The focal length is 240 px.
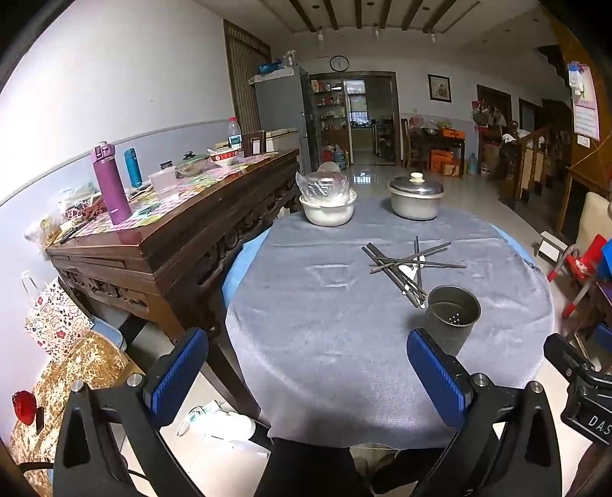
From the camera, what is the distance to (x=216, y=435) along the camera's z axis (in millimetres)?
583

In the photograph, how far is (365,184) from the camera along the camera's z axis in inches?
126.11

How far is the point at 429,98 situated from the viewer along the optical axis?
3330 millimetres

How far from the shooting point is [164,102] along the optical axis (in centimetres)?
121.8

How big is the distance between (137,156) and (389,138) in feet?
15.369

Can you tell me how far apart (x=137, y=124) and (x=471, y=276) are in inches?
73.53

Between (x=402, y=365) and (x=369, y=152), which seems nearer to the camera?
(x=402, y=365)

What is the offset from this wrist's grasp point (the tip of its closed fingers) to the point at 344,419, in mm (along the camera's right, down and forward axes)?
(53, 177, 131)

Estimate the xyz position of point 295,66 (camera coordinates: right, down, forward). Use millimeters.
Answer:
(-130, -2516, 2238)

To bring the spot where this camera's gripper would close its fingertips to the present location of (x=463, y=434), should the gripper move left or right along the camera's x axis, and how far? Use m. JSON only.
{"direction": "right", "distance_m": 0.049}

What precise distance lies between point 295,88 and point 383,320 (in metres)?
3.092

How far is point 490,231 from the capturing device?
605mm

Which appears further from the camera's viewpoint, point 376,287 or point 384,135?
point 384,135

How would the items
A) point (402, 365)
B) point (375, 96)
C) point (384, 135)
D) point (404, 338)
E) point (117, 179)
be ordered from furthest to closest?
point (384, 135)
point (375, 96)
point (117, 179)
point (404, 338)
point (402, 365)

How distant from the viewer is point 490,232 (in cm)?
60.2

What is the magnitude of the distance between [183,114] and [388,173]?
3.363 meters

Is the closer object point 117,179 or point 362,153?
point 117,179

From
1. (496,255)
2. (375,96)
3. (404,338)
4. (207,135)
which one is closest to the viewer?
(404,338)

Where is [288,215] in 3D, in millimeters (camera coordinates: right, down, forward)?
(-63, -172, 846)

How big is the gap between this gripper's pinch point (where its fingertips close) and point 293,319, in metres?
0.299

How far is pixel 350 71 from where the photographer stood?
11.236ft

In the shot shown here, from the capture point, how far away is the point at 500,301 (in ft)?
1.198

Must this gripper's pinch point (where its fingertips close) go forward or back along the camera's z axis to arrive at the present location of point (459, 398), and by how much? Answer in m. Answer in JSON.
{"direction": "back", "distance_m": 0.071}

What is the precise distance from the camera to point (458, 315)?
0.291 metres

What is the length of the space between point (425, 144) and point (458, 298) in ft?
14.588

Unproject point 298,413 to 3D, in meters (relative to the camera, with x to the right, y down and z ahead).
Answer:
(-0.011, 0.218, 0.288)

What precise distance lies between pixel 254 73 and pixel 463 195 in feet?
11.135
